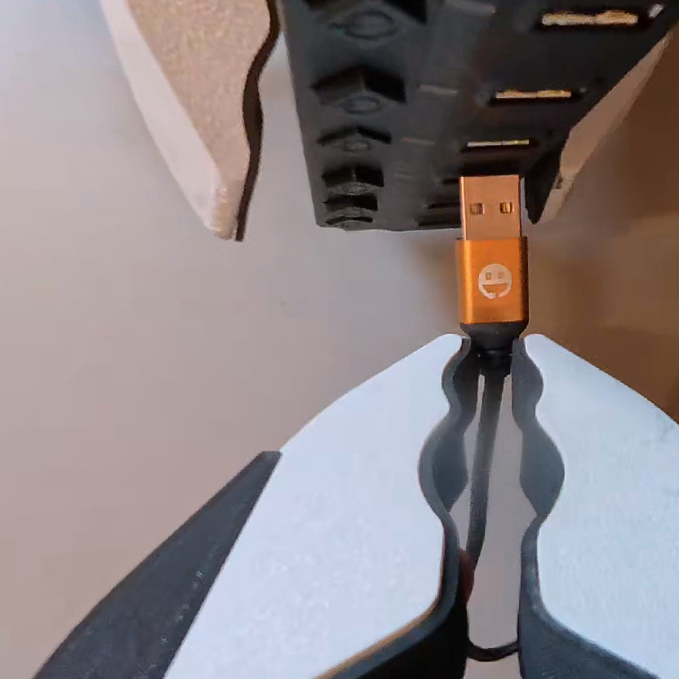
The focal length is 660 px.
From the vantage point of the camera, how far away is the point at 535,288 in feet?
0.718

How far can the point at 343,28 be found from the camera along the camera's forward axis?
0.264 feet

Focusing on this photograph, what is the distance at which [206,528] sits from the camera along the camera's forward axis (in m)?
0.087

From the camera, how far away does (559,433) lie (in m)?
0.093

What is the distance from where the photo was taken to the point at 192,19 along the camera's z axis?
10.7 centimetres

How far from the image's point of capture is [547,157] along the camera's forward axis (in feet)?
0.437

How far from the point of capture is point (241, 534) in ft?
0.278

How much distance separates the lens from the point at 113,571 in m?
0.243

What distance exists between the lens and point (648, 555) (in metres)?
0.070
